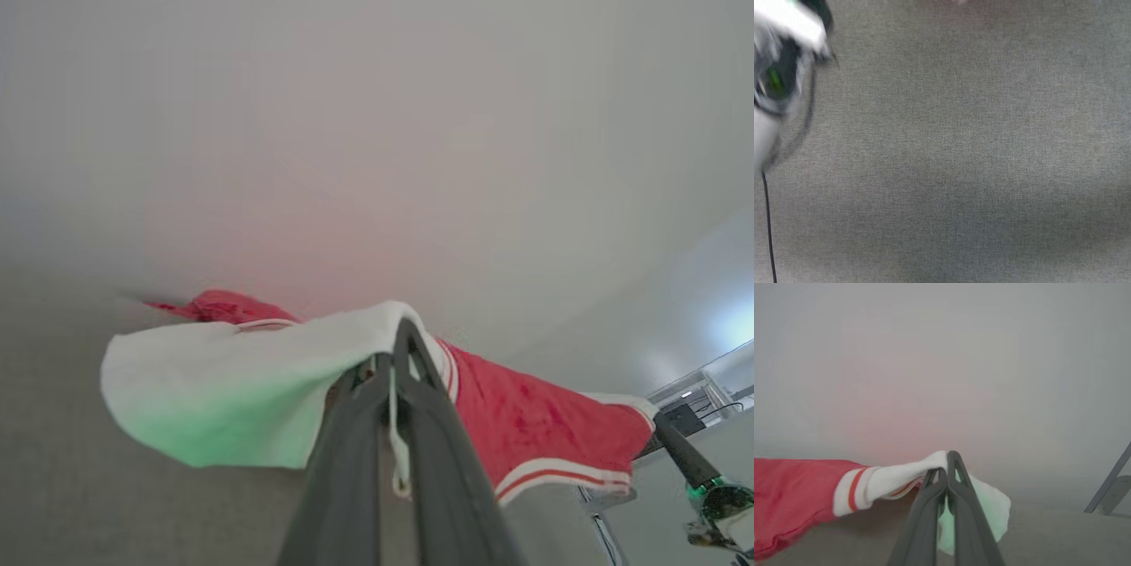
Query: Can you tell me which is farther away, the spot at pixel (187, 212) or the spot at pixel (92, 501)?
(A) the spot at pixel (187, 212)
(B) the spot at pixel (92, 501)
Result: (A)
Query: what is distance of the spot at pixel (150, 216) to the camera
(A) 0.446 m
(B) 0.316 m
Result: (B)
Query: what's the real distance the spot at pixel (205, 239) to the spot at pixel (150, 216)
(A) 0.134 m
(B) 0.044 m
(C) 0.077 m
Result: (B)
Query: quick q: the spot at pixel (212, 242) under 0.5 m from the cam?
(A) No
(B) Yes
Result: (B)
